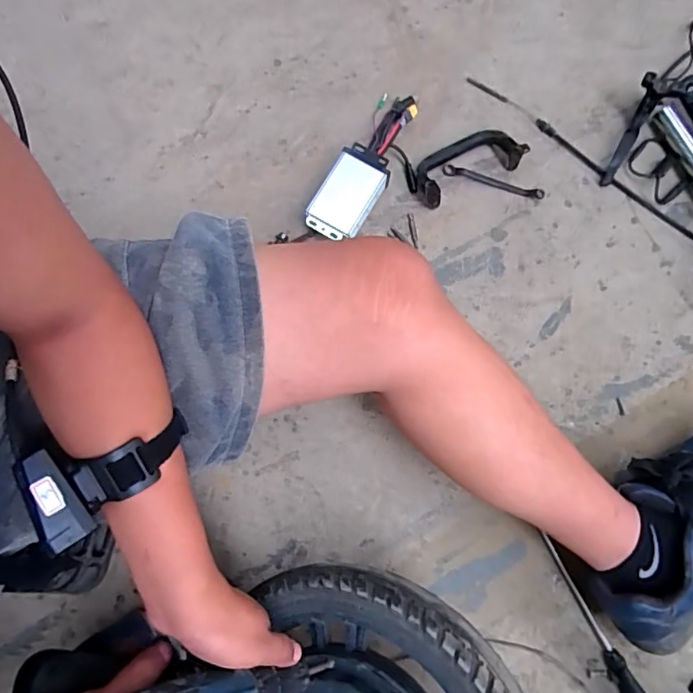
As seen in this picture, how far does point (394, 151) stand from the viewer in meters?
0.694

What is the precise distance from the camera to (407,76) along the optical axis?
71.9cm

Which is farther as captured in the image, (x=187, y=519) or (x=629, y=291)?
(x=629, y=291)

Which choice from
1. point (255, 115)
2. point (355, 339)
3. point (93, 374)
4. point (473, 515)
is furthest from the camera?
point (255, 115)

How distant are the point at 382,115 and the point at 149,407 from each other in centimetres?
52.9

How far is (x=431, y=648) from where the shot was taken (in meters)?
0.445

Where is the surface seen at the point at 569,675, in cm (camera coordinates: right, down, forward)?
(26.0, 38.5, 60.1)

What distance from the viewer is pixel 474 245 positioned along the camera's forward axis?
68.5 centimetres

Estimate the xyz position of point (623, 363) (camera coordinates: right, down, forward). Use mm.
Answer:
(359, 22, 666)

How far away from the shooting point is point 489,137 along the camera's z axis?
0.696 m

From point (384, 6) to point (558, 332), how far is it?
1.736 ft

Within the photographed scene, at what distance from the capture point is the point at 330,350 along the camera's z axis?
413 millimetres

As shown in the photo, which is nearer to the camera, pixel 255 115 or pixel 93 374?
pixel 93 374

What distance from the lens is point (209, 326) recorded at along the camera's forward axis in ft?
1.321

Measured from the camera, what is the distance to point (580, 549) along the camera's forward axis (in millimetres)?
532

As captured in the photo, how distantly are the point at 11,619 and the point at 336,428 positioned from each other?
1.415ft

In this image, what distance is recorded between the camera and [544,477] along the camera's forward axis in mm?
478

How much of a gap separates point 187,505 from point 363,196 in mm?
439

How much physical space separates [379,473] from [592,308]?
352 millimetres

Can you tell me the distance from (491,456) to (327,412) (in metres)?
0.238

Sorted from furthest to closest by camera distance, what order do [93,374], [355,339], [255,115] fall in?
[255,115] → [355,339] → [93,374]

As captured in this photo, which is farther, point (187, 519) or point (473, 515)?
point (473, 515)

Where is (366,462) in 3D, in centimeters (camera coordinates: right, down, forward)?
(2.4, 14.3, 63.6)
